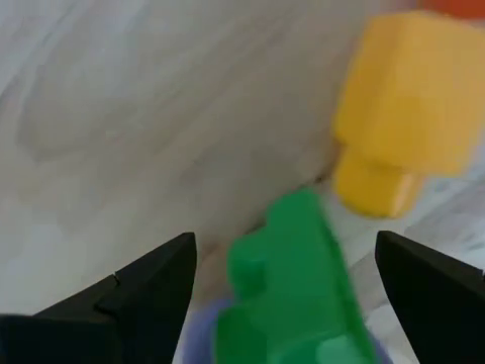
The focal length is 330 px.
the yellow block at (423, 91) from gripper fingertips = 6 centimetres.
depth at the green block at (292, 278) = 10 centimetres.
